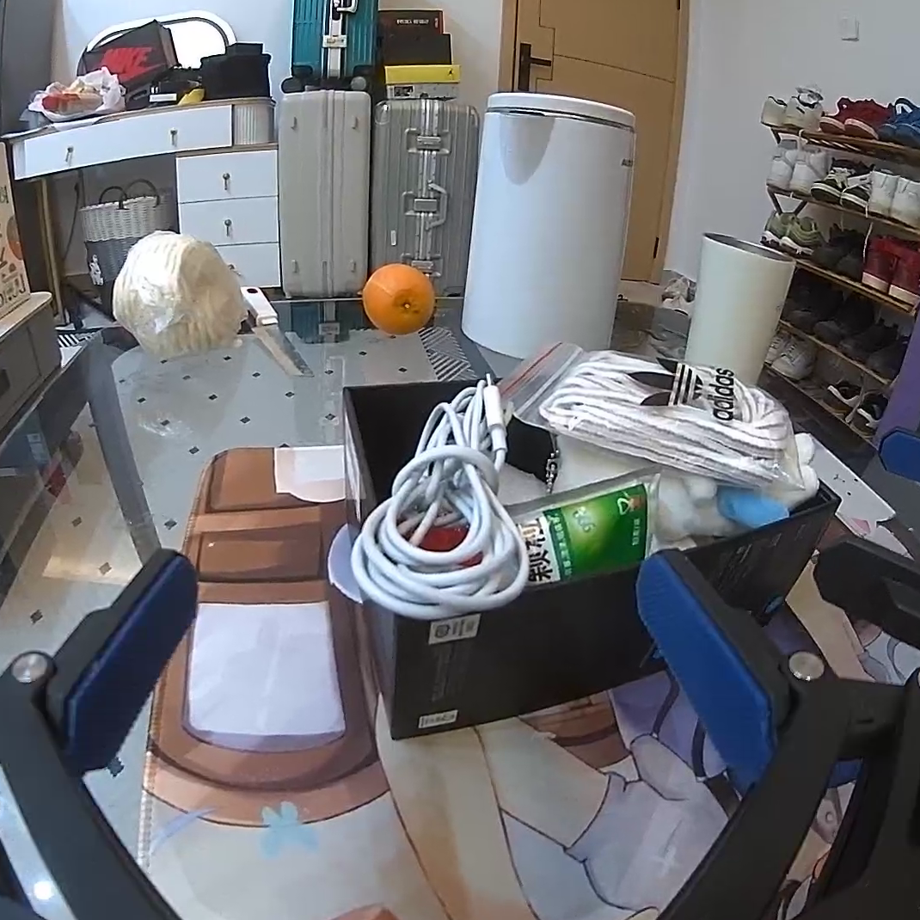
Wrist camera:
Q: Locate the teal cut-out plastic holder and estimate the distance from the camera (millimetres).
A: This image doesn't seem to have a teal cut-out plastic holder in it.
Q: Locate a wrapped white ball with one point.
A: (177, 306)
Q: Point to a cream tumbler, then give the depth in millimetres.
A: (736, 306), 353 millimetres
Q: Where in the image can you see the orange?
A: (398, 299)
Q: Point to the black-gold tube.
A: I'd need a view that shows the black-gold tube, and this one doesn't.
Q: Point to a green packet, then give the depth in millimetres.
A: (594, 530), 162 millimetres
